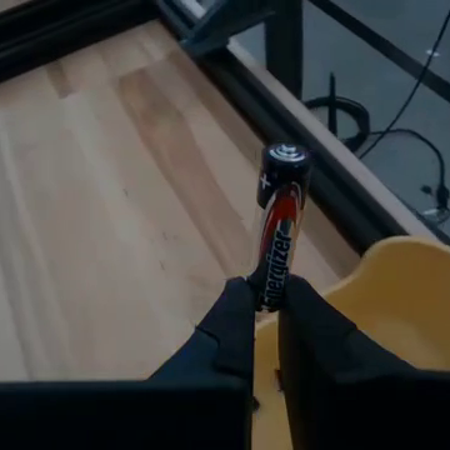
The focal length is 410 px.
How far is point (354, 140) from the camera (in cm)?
137.4
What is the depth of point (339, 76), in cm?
156.9
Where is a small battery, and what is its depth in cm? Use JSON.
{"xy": [286, 163], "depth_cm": 8.5}
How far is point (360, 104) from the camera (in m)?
1.472
